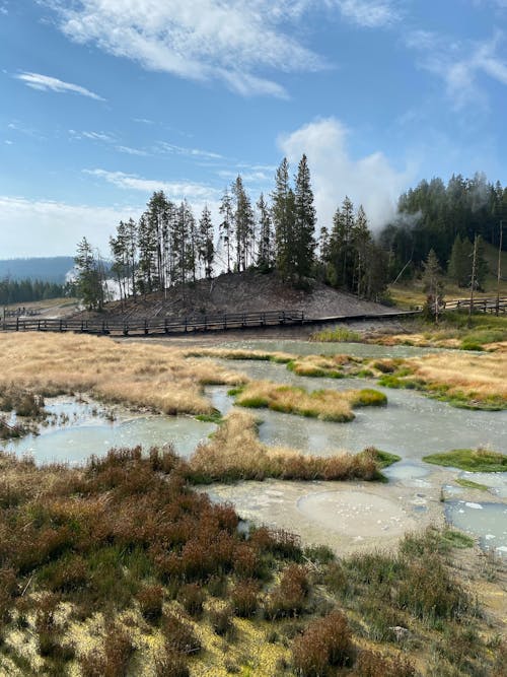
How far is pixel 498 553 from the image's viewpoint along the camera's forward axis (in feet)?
33.3

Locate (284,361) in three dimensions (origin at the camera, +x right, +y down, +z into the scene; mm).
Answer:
(2687, 2026, 41969)

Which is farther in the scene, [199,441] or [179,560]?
[199,441]

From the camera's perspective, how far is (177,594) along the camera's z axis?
7.96 m

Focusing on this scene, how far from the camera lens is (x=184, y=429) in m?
20.1

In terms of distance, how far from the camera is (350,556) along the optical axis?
9562 millimetres

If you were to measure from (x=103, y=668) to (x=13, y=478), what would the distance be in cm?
734

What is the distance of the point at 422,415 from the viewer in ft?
77.6

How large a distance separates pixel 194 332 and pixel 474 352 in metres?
33.7

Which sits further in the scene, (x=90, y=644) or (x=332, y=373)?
(x=332, y=373)

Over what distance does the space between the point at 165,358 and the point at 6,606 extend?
31479 millimetres

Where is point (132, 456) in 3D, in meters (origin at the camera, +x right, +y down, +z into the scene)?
(-3.78, 3.67, 15.05)

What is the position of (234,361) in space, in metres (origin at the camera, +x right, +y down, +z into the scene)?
(-1.64, 2.04, 42.19)

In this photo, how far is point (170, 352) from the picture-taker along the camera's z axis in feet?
146

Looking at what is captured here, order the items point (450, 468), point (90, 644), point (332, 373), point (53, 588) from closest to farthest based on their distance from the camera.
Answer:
point (90, 644) → point (53, 588) → point (450, 468) → point (332, 373)

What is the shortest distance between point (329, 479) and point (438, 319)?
59825 mm

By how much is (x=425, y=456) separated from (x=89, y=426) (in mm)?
13227

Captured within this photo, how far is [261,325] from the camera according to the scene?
2635 inches

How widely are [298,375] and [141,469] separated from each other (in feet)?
73.4

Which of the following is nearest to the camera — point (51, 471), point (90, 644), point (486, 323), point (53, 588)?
point (90, 644)

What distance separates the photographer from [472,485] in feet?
46.9

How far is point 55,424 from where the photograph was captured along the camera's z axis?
20.1 metres

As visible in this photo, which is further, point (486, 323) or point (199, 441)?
point (486, 323)
